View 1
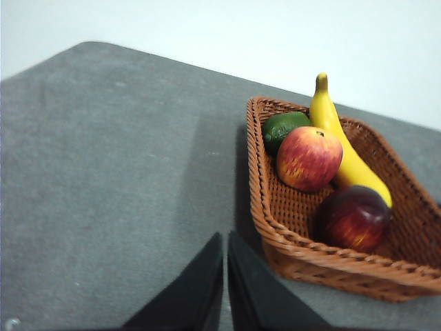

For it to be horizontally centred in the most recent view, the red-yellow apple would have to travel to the left.
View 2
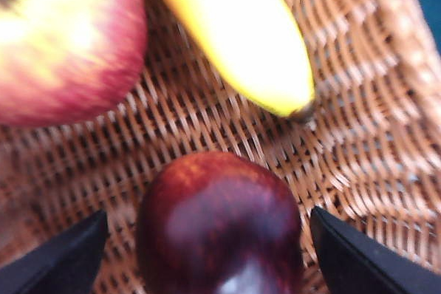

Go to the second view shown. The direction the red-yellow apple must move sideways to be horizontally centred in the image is right.
